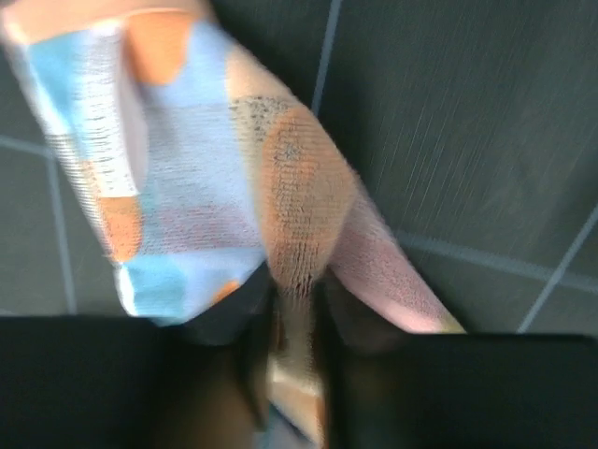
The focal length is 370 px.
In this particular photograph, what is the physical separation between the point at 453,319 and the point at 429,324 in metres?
0.017

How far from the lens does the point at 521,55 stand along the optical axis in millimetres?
110

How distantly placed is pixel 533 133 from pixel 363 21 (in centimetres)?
6.6

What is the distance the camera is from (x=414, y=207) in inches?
5.39

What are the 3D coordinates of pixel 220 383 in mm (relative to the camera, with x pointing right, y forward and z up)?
(-11, 52, -23)

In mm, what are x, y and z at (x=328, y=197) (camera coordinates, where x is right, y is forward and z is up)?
(9, 111, 8)

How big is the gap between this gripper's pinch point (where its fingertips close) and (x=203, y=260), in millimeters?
37

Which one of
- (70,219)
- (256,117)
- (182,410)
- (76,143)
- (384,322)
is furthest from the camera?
(70,219)

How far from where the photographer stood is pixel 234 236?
139 mm

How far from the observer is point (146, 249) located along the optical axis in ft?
0.506

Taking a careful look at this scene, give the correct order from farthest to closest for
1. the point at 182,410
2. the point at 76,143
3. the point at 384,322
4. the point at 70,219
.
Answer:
the point at 70,219
the point at 76,143
the point at 384,322
the point at 182,410

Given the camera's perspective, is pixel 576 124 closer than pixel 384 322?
No

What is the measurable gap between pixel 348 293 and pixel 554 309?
98mm

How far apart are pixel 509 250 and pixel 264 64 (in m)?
0.113

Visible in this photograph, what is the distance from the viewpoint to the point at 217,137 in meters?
0.117

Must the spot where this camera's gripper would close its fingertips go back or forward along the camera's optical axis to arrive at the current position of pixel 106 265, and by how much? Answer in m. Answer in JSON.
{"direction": "forward", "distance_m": 0.027}

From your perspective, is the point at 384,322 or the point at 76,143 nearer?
the point at 384,322

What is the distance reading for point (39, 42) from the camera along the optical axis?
121mm

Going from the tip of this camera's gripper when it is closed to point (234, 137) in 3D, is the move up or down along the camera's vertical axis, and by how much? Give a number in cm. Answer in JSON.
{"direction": "up", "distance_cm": 4.5}

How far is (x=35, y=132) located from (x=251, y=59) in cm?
10.4

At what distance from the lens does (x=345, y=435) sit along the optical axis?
2.42 inches

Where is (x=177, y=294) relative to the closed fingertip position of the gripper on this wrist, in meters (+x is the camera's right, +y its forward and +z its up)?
(-0.053, 0.016, -0.014)

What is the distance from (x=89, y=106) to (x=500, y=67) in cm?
12.8

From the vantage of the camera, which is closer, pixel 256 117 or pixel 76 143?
pixel 256 117

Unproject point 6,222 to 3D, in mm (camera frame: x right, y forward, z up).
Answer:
(-142, 175, 1)

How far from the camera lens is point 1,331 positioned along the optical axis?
3.3cm

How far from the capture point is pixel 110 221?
15.1 centimetres
